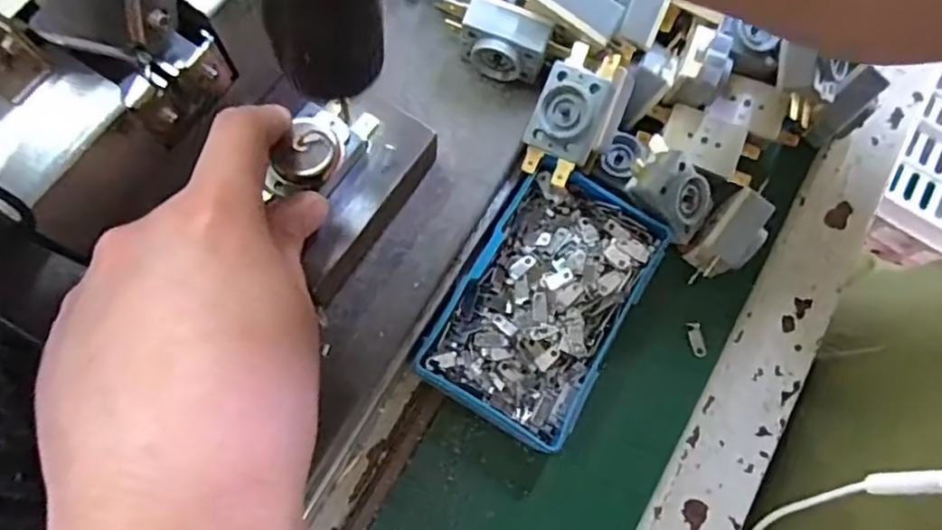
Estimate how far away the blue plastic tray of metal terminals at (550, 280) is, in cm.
28.8
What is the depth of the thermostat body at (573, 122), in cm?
28.0
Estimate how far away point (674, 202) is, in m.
0.288
